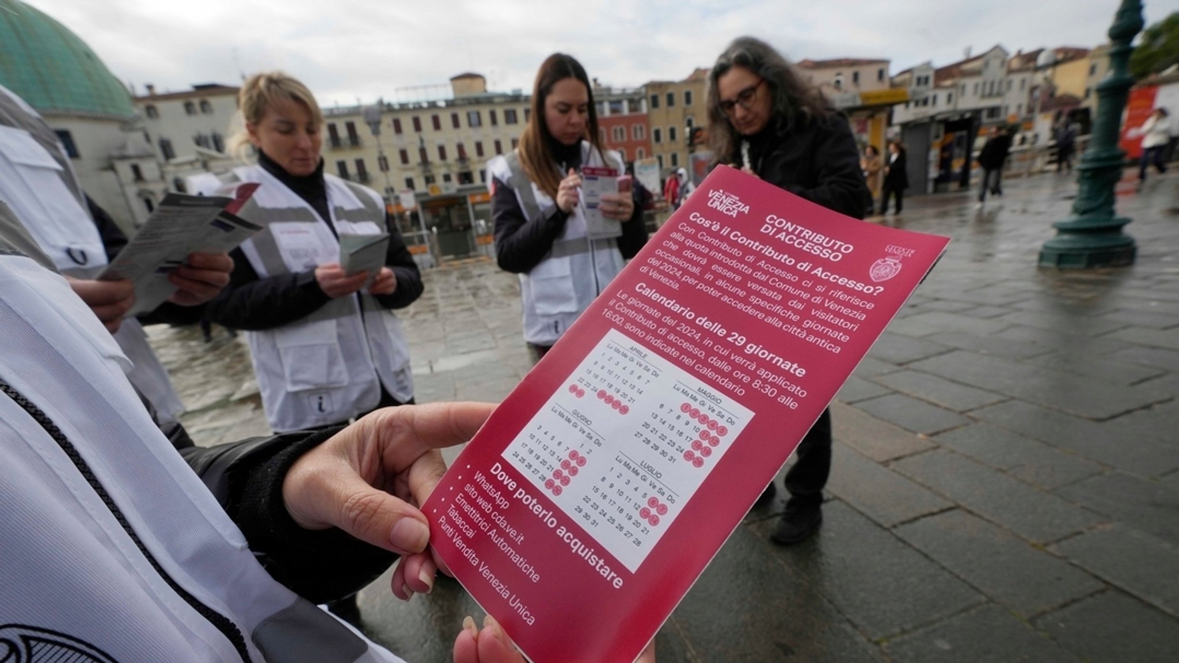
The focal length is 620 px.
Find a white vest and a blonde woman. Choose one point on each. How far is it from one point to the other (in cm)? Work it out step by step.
White vest: at (335, 332), depth ≈ 169.0 cm
Blonde woman: at (305, 277), depth ≈ 160.9 cm
Gap in the image plane ≈ 14.7 cm
Depth gap = 169.0 − 160.9 = 8.1 cm
Distance = √(gap in the image plane² + depth gap²) = √(14.7² + 8.1²) = 16.8 cm
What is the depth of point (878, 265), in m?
0.766
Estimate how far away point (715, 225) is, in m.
0.848
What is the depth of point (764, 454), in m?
0.719
